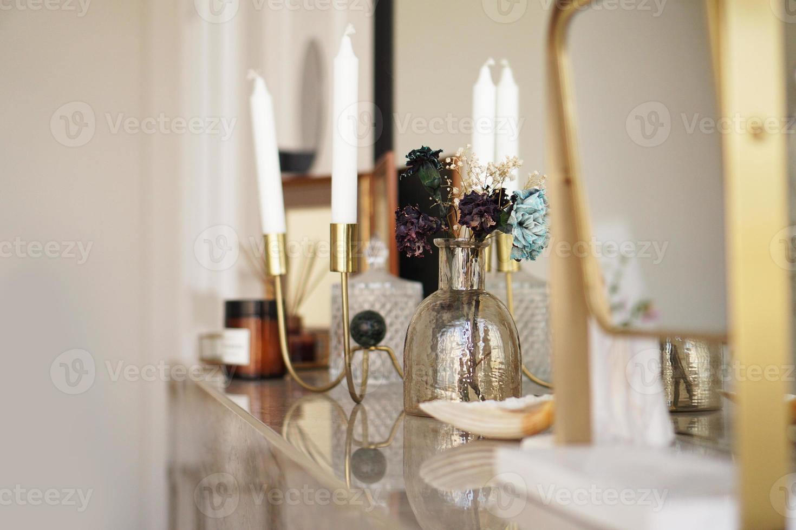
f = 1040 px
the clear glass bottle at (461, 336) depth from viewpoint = 81 centimeters
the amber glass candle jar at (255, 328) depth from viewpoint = 120 centimeters
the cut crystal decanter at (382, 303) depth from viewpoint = 114 centimeters
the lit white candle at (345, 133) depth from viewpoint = 91 centimeters
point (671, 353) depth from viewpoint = 80 centimeters
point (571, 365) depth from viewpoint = 62 centimeters
